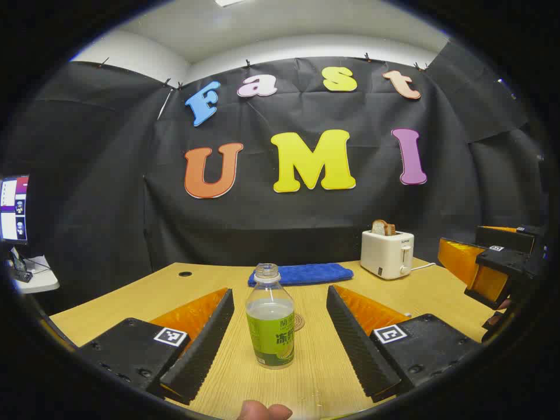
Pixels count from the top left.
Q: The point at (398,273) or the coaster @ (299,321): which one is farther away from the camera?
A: The point at (398,273).
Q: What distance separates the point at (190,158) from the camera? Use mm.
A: 809 millimeters.
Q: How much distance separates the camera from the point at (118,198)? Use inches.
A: 24.4 inches.
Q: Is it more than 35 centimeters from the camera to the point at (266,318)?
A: No.
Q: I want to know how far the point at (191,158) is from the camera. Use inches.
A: 31.8 inches.
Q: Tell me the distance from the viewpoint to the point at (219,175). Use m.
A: 0.786 meters.
